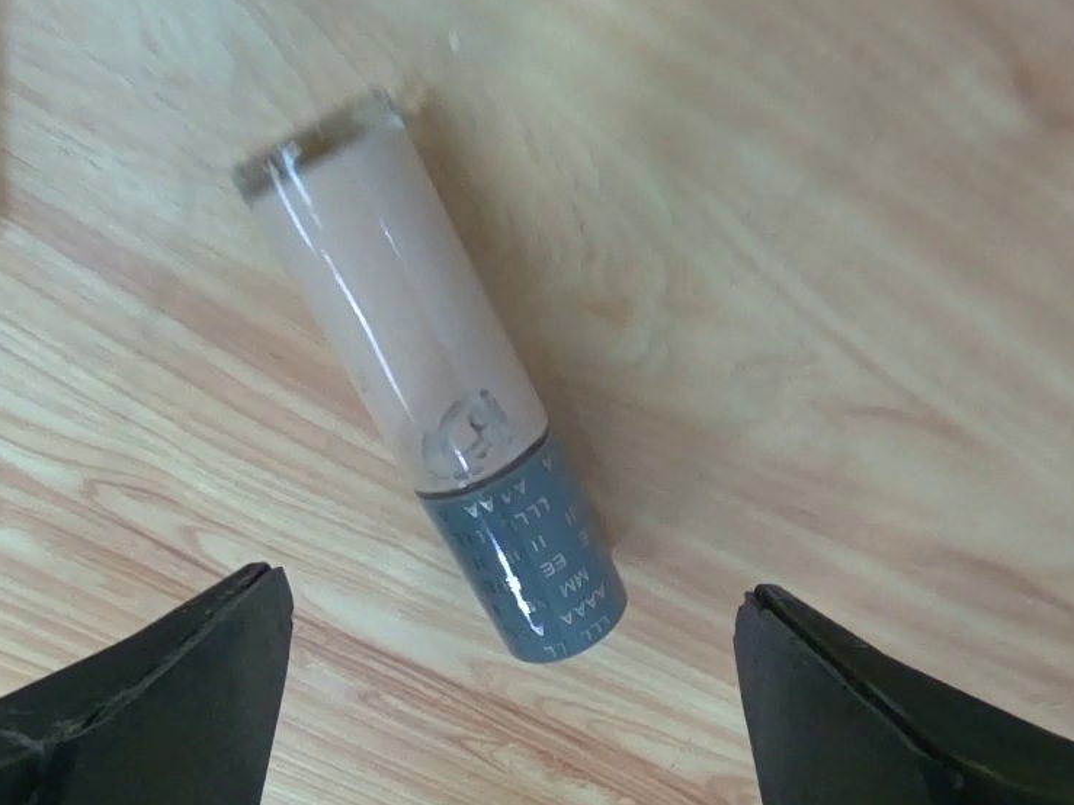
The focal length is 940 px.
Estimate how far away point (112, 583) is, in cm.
22.5
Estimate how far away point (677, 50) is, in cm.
17.6
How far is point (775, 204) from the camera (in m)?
0.189
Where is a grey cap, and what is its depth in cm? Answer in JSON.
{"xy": [528, 555], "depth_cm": 19.1}
